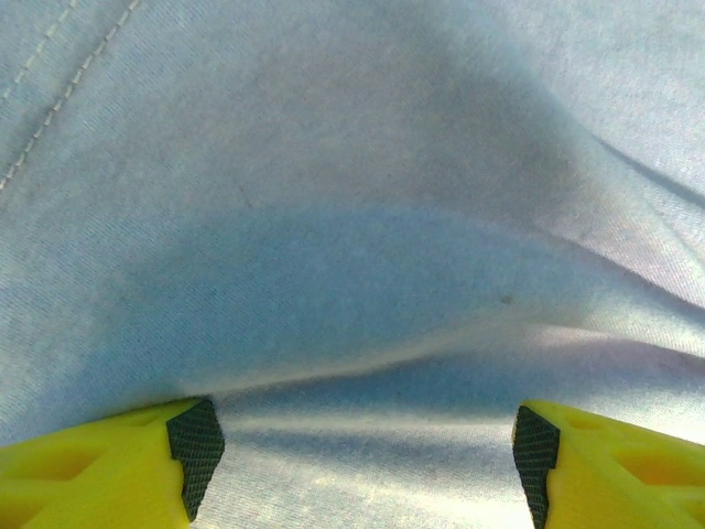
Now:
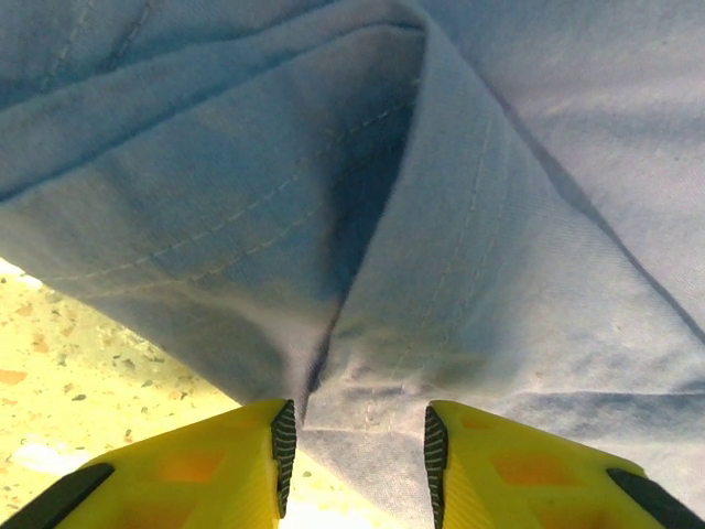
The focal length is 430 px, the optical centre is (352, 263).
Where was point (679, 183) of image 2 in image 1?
[401, 437]
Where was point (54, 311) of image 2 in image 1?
out of view
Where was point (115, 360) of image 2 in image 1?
out of view
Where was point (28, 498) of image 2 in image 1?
out of view
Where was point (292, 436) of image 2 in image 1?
on the gripper
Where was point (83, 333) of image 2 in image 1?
out of view
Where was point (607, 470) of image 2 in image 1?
on the gripper
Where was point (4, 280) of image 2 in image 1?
out of view
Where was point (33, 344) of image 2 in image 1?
out of view
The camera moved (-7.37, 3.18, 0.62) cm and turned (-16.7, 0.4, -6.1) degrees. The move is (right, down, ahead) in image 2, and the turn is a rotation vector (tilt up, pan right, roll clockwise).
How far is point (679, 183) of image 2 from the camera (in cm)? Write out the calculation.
In image 1: (401, 437)
Lens distortion: small
With the camera's turn undone = (401, 437) rotated by (16.7, -0.4, 6.1) degrees = (384, 307)
Disparity in x = 384 - 679 = -295 px
Pixels from centre = 384 - 352 = 32 px
Depth = (focal length · move right - pixels from centre · move ahead) / disparity = (430 · (-7.37) - 32 · 0.62) / (-295) = (-3169.1 - 19.84) / (-295) = -3188.94 / (-295) = 10.8 cm
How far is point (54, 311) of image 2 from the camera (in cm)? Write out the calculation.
In image 1: out of view, so can't triangulate
Depth ≈ 8.5 cm
